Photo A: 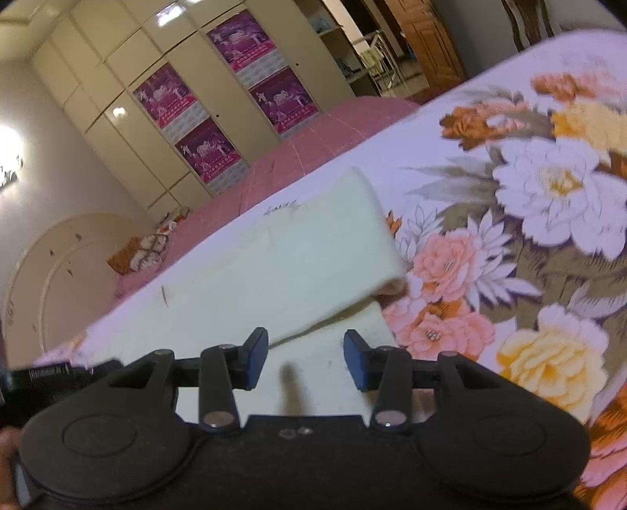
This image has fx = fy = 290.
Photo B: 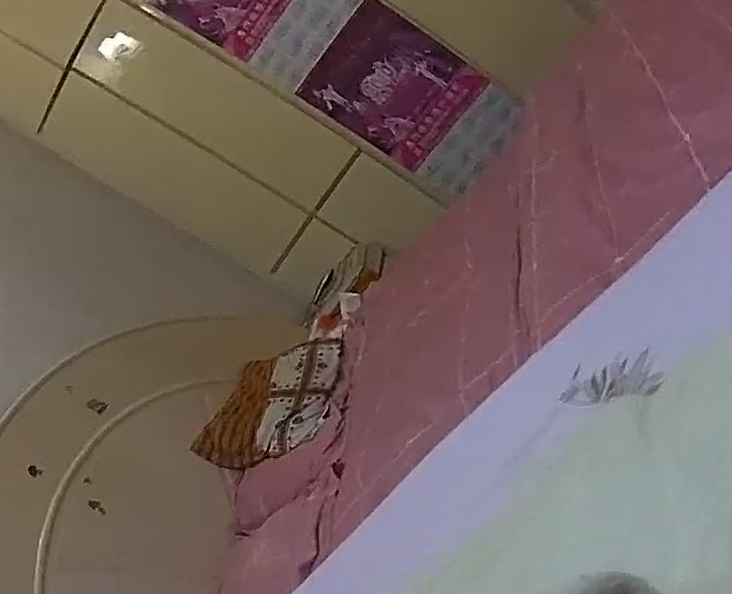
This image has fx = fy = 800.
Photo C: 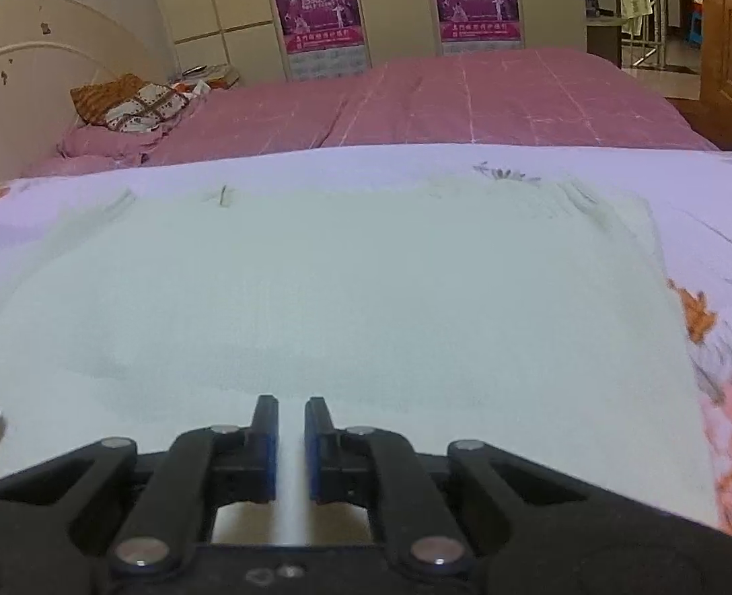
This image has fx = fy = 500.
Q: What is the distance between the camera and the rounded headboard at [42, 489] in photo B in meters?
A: From where the picture was taken, the rounded headboard at [42, 489] in photo B is about 1.57 metres away.
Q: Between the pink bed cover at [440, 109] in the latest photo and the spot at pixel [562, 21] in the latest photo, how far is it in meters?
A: The real-world distance between the spot at pixel [562, 21] in the latest photo and the pink bed cover at [440, 109] in the latest photo is approximately 1.40 metres.
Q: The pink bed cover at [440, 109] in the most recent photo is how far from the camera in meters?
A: The pink bed cover at [440, 109] in the most recent photo is at a depth of 1.17 metres.
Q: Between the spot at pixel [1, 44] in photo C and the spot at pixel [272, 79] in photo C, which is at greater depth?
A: Ranking the spot at pixel [1, 44] in photo C and the spot at pixel [272, 79] in photo C by depth, the farther comes out as the spot at pixel [272, 79] in photo C.
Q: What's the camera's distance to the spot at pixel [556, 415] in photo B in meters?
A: In camera coordinates, the spot at pixel [556, 415] in photo B has a depth of 0.32 metres.
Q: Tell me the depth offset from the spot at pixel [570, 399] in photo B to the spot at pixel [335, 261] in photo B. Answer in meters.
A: Relative to the camera, the spot at pixel [335, 261] in photo B is deeper than the spot at pixel [570, 399] in photo B by 2.37 metres.
